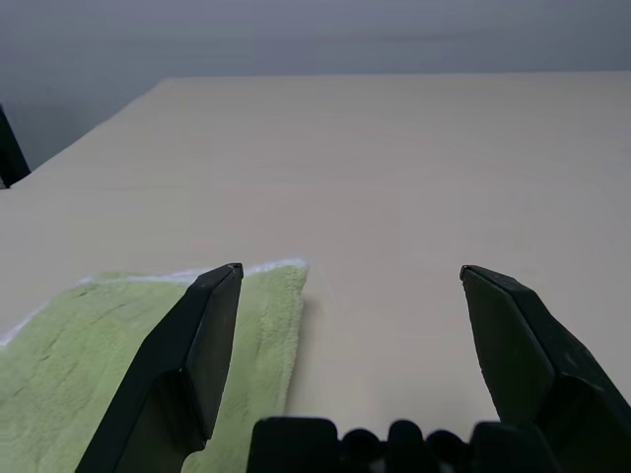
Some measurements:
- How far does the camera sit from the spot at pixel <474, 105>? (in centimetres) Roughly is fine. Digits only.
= 66
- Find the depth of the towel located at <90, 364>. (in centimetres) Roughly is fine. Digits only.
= 20
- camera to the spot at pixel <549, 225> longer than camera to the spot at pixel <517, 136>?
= no
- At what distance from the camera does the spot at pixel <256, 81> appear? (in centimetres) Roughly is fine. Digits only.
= 86
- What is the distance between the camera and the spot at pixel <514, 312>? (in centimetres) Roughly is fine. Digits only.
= 9
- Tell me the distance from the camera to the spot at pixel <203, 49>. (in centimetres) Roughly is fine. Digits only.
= 97
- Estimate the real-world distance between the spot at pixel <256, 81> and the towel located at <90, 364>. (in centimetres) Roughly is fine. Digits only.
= 78
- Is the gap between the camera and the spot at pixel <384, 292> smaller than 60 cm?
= yes
